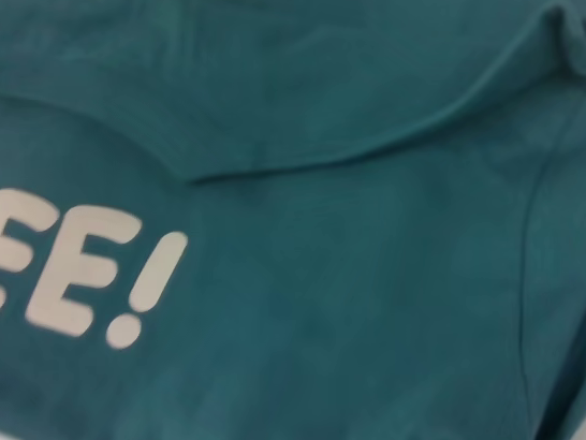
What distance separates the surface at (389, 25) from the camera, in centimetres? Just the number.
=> 29.5
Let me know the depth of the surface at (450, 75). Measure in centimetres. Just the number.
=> 27.8
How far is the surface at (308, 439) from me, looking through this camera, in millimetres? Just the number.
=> 222
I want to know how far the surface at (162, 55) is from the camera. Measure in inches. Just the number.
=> 12.2
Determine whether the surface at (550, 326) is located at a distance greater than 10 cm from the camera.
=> Yep
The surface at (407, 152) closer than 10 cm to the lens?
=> Nope
